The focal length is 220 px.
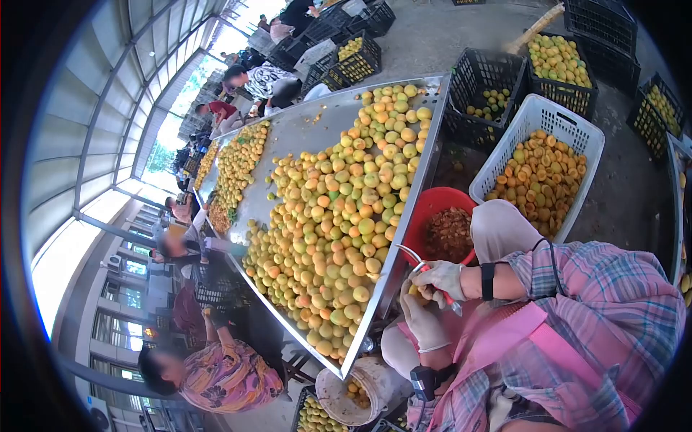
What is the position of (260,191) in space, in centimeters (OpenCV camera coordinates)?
(-64.8, -16.8, 127.1)

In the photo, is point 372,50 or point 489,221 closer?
point 489,221

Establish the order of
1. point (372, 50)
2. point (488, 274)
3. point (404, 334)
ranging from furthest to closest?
point (372, 50)
point (404, 334)
point (488, 274)

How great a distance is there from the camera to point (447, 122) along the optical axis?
914 mm

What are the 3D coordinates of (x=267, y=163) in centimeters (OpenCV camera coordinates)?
(-61.6, -35.0, 129.8)

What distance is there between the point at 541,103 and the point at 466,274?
0.769m

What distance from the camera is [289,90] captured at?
1.775 metres

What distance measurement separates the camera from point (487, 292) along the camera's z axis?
32.6 centimetres

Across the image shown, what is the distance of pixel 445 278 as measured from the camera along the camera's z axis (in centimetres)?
35.7

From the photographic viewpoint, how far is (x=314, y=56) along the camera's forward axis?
2.072m

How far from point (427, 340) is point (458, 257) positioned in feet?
1.600

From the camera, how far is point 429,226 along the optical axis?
904mm

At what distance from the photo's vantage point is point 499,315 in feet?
1.067

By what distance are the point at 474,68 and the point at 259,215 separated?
4.780ft

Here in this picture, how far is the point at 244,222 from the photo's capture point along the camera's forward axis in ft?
4.319

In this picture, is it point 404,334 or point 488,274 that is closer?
point 488,274

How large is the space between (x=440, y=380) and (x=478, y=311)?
21.1cm

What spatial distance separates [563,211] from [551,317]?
0.631 m

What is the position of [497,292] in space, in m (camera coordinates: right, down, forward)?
(0.232, 0.129, 0.317)

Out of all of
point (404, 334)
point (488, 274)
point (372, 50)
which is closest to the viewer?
point (488, 274)

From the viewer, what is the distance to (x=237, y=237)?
4.279 feet

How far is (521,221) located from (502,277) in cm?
15.7
